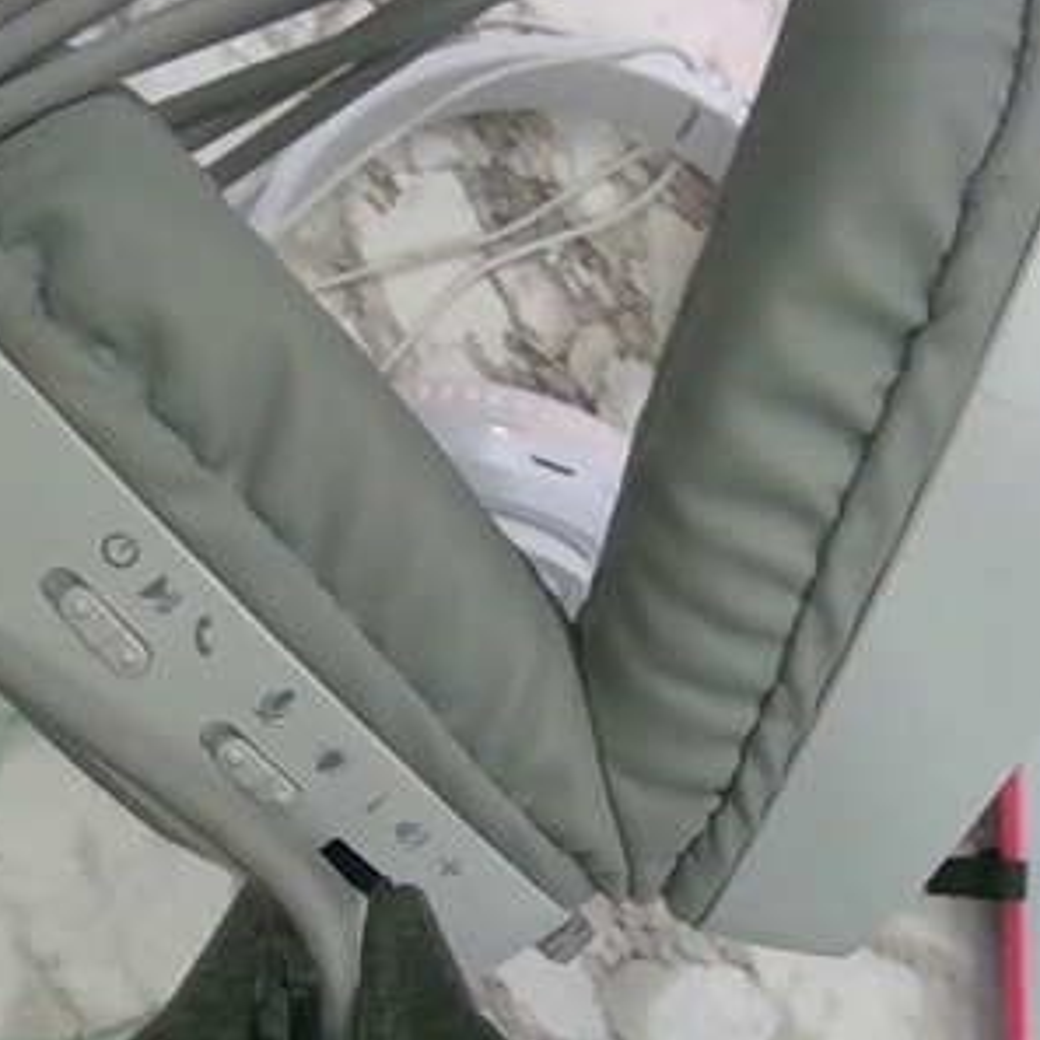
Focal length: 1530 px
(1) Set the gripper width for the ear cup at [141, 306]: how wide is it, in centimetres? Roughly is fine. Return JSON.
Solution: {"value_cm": 3}
